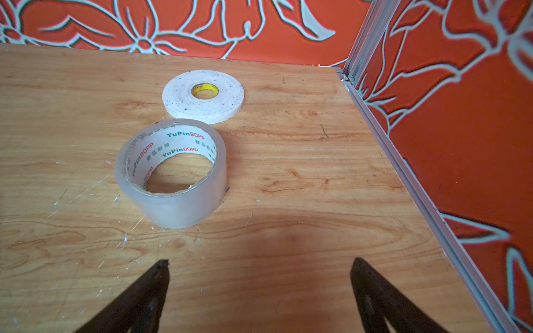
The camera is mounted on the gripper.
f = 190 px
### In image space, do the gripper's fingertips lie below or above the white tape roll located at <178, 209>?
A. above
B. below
B

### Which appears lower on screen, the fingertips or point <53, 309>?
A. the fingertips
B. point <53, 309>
B

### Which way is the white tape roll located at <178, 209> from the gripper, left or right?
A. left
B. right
A

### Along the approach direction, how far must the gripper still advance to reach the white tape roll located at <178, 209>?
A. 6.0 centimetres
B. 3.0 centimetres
A

